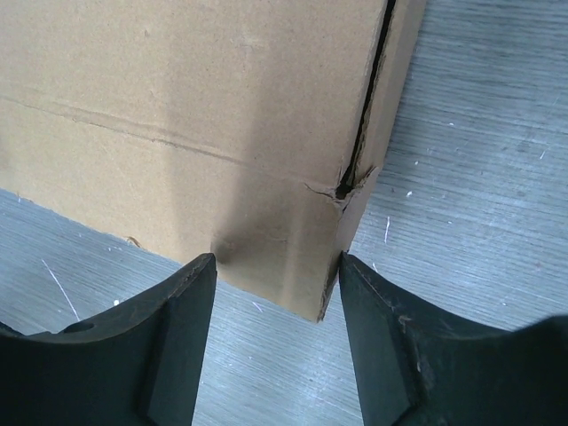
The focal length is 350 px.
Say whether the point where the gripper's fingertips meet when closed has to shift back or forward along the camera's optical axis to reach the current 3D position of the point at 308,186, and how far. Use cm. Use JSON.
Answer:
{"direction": "back", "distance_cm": 3.1}

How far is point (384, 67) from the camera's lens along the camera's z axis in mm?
107

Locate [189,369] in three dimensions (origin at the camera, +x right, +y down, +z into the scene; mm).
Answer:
(-28, 47, 107)

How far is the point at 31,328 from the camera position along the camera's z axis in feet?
1.311

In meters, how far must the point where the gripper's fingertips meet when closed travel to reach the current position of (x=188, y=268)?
0.040

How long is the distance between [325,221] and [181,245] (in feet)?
0.222

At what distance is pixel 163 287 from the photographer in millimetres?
103

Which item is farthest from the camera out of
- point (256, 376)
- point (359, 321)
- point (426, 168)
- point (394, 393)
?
point (256, 376)

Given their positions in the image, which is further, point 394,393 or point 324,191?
point 324,191

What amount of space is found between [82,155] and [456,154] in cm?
18.1

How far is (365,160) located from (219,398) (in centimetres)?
27.7

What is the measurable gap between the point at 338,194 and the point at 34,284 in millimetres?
384

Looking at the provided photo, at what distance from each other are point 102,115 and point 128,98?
0.017m

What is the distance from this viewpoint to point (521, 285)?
18.7 centimetres

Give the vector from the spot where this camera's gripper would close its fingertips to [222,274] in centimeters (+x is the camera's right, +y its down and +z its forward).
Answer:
(-2.3, 0.7, 0.2)

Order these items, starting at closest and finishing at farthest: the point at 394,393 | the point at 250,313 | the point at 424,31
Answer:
the point at 394,393 → the point at 424,31 → the point at 250,313

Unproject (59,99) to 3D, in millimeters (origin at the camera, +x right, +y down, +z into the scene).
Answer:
(-95, -51, 149)

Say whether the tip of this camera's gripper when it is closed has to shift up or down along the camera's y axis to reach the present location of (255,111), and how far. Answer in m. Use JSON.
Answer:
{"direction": "up", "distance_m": 0.053}

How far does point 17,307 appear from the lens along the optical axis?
1.298 ft

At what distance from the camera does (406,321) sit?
76mm

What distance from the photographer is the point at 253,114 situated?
0.116 meters

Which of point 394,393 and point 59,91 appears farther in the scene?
point 59,91

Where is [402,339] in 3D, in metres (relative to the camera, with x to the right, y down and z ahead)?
(0.025, 0.025, 0.072)

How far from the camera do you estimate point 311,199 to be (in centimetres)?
11.9

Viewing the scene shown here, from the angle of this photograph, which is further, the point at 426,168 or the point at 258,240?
the point at 426,168

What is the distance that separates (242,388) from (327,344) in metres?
0.099

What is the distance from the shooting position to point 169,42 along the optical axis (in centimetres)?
11.9
